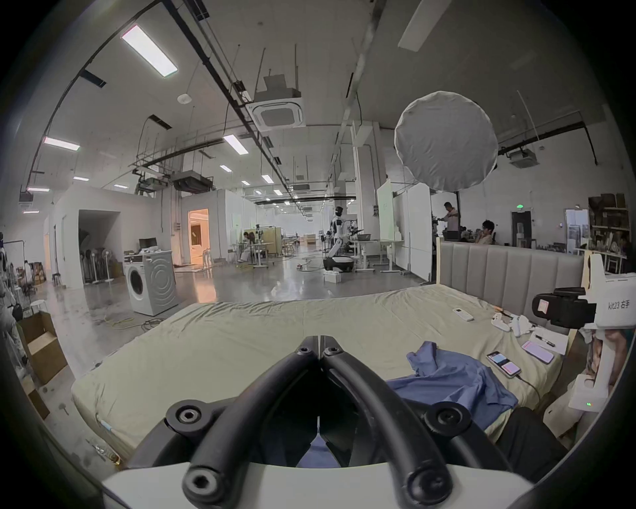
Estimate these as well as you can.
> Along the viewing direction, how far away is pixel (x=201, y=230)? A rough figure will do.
699 centimeters
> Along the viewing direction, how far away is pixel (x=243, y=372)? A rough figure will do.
53 centimeters
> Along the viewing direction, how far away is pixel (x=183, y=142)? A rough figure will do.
538 centimeters
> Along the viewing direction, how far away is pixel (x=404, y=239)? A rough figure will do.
393 centimeters
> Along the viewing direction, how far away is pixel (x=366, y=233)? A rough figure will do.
625 centimeters
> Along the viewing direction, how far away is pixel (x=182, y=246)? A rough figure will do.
682 centimeters
